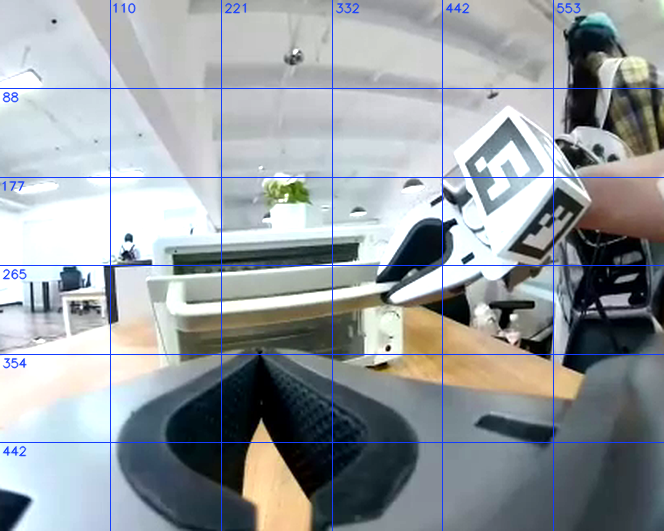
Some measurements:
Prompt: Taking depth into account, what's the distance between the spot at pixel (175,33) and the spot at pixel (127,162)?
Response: about 4.12 metres

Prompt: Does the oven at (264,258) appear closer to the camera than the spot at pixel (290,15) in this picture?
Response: yes

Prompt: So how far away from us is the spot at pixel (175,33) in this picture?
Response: about 1.16 metres

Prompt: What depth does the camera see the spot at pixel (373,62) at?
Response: about 2.93 metres

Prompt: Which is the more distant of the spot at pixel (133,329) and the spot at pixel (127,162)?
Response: the spot at pixel (127,162)

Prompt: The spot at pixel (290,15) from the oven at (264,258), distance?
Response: about 2.97 metres

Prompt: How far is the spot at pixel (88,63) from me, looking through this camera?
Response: about 1.37 metres

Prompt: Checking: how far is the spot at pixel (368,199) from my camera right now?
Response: about 6.81 metres

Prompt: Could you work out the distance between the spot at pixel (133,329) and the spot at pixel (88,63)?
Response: about 3.51 metres

